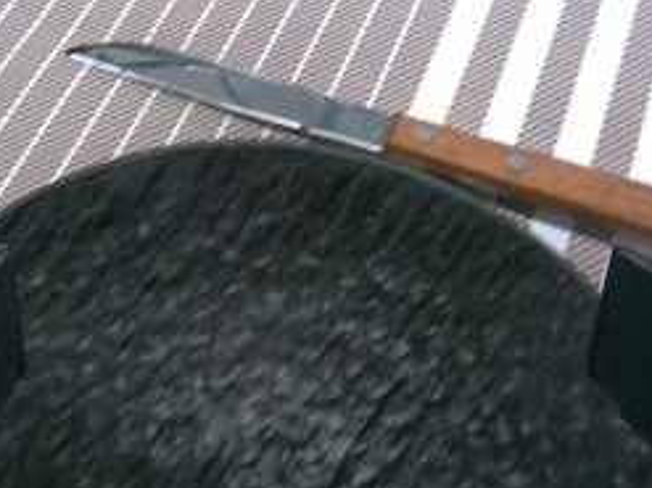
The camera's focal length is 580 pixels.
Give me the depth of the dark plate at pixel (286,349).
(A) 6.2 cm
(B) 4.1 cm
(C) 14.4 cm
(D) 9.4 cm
C
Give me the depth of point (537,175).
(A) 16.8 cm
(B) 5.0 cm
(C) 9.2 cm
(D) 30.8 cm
A
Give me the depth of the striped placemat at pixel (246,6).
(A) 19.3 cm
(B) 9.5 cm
A
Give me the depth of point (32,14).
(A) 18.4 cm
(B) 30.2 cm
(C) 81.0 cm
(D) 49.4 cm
A
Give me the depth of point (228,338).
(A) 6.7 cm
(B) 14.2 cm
B
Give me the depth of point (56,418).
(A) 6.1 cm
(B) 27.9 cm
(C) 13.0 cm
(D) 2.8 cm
C
